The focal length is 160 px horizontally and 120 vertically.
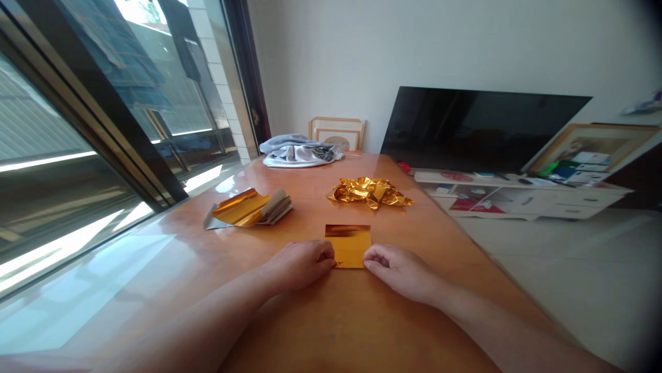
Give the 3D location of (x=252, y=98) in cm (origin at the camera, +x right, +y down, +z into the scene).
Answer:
(-53.4, -81.8, 110.0)

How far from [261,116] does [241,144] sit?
37.9 cm

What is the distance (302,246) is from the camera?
27.4cm

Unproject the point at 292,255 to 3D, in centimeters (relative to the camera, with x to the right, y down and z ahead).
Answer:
(-6.1, 13.0, 25.0)

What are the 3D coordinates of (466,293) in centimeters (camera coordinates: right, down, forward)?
(17.5, 17.6, 21.5)

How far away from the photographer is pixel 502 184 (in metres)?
1.416

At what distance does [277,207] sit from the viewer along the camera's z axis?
0.411 meters

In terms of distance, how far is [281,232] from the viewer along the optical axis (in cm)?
39.8

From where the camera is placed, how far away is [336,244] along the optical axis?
67.4cm

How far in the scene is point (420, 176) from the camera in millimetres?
1416

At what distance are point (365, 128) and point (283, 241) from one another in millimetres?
1496

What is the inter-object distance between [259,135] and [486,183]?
195.6 centimetres

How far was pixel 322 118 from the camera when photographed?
1439mm

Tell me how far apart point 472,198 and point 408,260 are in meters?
1.894

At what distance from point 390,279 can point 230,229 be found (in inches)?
14.85

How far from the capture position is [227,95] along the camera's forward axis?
1.128m

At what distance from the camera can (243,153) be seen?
1.478 m
